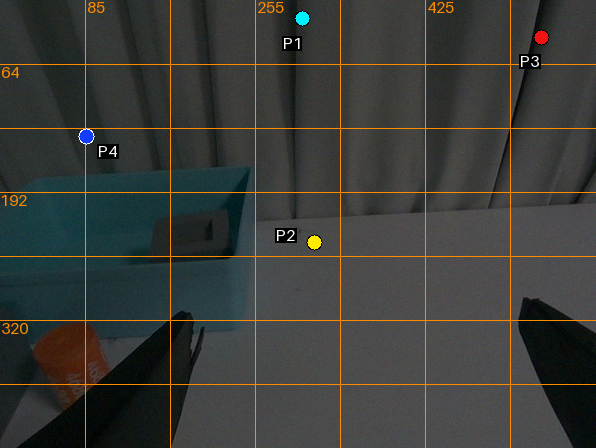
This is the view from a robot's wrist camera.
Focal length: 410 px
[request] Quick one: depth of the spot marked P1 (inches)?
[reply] approximately 19.1 inches
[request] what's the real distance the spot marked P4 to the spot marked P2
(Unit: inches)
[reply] approximately 14.3 inches
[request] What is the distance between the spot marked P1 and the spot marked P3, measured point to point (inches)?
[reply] approximately 12.3 inches
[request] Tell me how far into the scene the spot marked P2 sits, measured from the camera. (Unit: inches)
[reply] approximately 23.6 inches
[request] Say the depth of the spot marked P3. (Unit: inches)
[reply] approximately 20.3 inches
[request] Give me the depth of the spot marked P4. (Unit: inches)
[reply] approximately 23.1 inches
